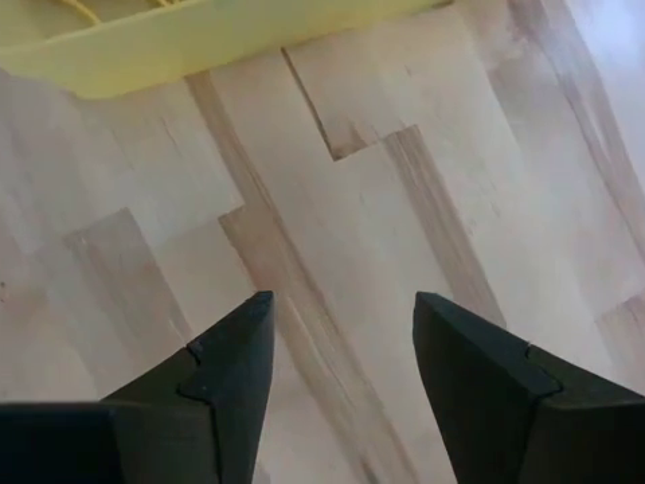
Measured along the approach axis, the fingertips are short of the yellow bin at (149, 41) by 2.1 in.
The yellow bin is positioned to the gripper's left.
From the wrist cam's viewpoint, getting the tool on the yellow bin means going up.
